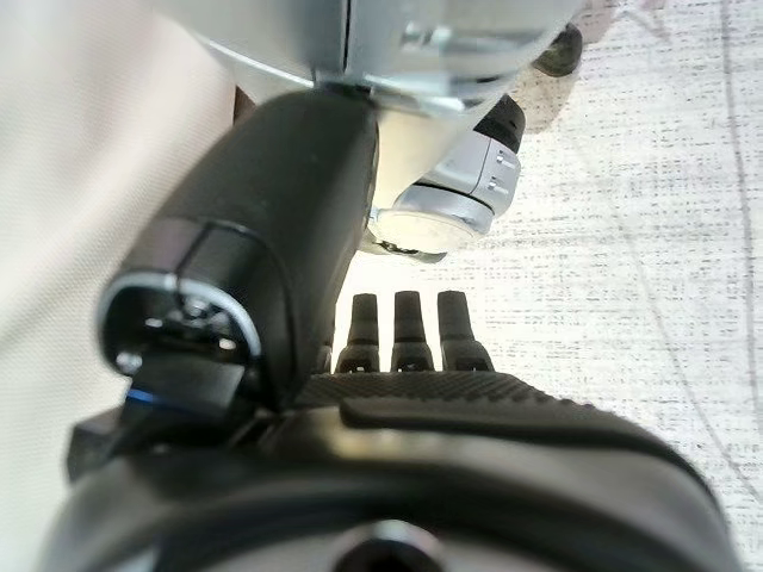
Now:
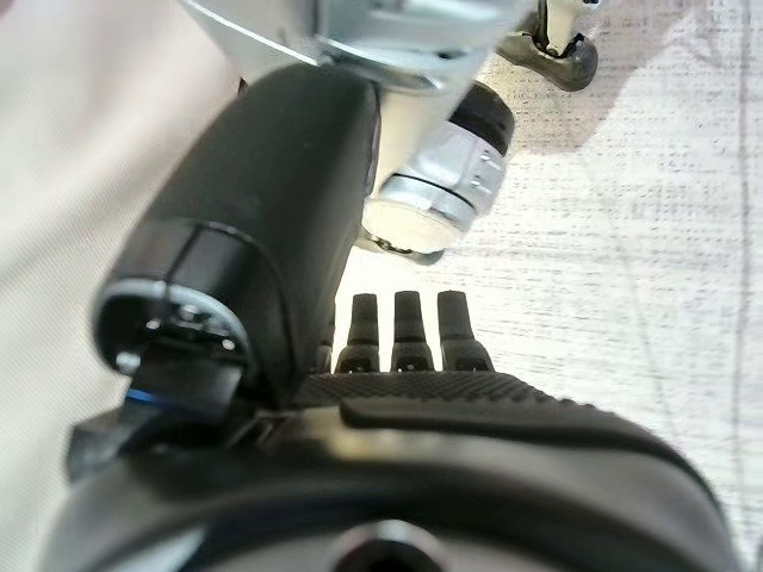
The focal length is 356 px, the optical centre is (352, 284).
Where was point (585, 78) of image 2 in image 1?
[572, 62]
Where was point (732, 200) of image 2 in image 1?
[727, 170]
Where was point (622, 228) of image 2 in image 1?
[623, 207]
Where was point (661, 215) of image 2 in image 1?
[659, 190]
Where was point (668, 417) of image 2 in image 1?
[685, 387]
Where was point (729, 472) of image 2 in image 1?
[749, 434]
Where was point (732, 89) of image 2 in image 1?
[716, 62]
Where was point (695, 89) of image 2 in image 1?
[680, 65]
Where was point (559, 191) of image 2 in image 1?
[557, 176]
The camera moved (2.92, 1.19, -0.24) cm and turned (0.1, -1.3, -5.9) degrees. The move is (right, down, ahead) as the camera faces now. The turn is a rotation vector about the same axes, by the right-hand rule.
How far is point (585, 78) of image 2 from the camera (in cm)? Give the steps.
In image 1: (572, 62)
Lens distortion: small
Corrected for the turn = (572, 62) rotated by (-0.1, 1.3, 5.9) degrees = (605, 84)
Parallax in x = 605 − 585 = 20 px
Pixels from centre = 605 − 352 = 253 px
Depth = (focal length × move right − pixels from centre × move ahead) / parallax = (356 × 2.92 − 253 × (-0.24)) / 20 = (1039.52 − (-60.72)) / 20 = 1100.24 / 20 = 55.0 cm
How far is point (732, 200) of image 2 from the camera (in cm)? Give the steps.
In image 1: (727, 170)
Lens distortion: small
Corrected for the turn = (727, 170) rotated by (-0.1, 1.3, 5.9) degrees = (754, 208)
Parallax in x = 754 − 732 = 22 px
Pixels from centre = 754 − 352 = 402 px
Depth = (focal length × move right − pixels from centre × move ahead) / parallax = (356 × 2.92 − 402 × (-0.24)) / 22 = (1039.52 − (-96.48)) / 22 = 1136 / 22 = 51.6 cm
